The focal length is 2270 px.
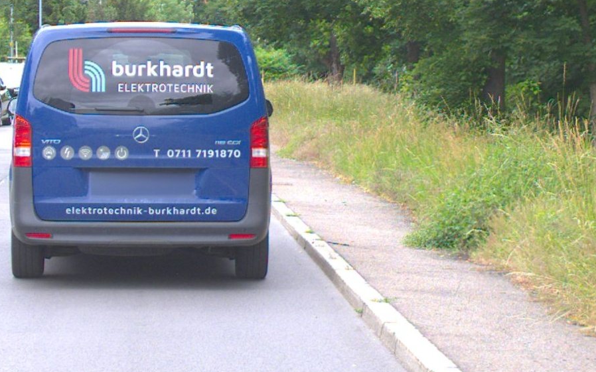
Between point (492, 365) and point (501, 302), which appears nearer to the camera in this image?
point (492, 365)

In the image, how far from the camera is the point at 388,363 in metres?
12.1

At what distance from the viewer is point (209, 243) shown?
1529 centimetres

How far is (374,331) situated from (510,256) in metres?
3.36

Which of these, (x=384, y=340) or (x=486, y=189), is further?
(x=486, y=189)

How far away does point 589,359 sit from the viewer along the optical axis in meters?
11.8

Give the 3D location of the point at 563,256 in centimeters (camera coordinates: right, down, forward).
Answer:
(173, 45, 1496)

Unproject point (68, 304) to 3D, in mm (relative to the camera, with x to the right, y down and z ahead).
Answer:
(-1516, 781, 15036)

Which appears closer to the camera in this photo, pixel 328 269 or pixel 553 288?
pixel 553 288

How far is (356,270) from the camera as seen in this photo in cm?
1685

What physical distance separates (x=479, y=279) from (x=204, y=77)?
9.05 ft

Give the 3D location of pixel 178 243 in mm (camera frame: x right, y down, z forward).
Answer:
(-802, 383, 15217)

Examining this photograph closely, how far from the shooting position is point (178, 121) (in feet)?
50.1

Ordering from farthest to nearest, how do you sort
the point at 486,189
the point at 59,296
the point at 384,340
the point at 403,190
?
the point at 403,190, the point at 486,189, the point at 59,296, the point at 384,340

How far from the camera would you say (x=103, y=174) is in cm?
1519

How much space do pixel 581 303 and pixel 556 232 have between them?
1972 millimetres

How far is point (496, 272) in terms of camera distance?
17314 millimetres

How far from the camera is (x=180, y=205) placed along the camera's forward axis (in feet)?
49.9

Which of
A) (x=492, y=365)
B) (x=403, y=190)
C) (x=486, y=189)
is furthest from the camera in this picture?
(x=403, y=190)

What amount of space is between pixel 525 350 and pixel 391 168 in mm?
16284

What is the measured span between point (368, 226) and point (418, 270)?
5.38m

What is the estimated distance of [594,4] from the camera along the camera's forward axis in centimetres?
3818

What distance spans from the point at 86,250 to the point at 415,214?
957cm
